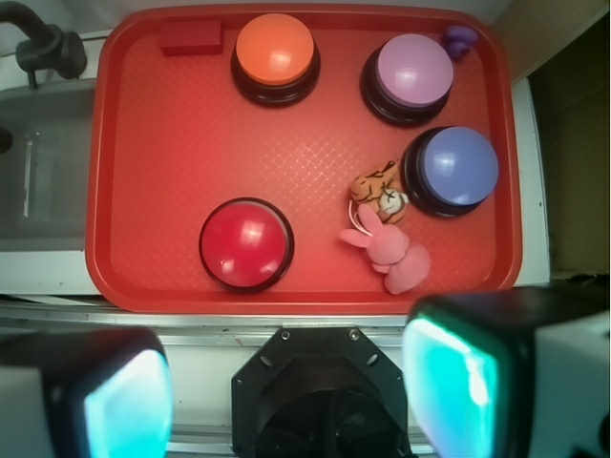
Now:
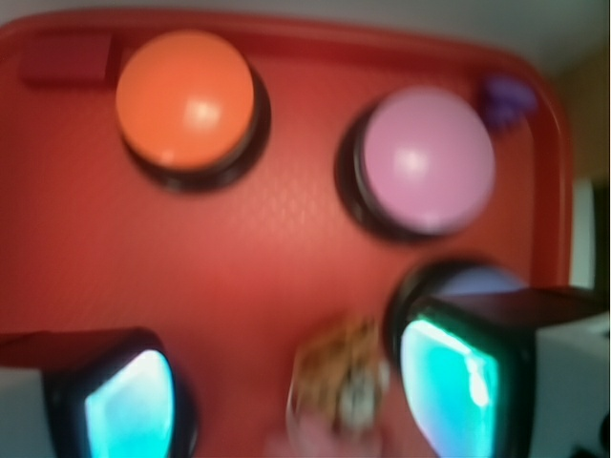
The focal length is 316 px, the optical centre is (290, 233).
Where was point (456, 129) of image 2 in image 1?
[428, 53]
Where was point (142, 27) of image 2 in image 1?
[238, 14]
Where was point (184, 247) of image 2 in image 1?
[275, 139]
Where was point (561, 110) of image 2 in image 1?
[498, 42]
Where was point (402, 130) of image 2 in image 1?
[398, 55]
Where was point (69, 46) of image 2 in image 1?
[192, 27]
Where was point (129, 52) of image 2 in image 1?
[228, 30]
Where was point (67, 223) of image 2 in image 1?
[201, 132]
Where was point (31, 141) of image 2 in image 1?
[172, 86]
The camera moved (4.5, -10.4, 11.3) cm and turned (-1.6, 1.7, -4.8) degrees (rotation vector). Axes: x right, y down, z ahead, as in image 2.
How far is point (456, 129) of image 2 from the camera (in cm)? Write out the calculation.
Match in image 1: (428, 53)
Lens distortion: too large to triangulate
Depth ≈ 15.3 cm
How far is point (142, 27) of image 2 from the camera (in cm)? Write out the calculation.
Match in image 1: (238, 14)
Lens distortion: too large to triangulate
Depth ≈ 17.2 cm
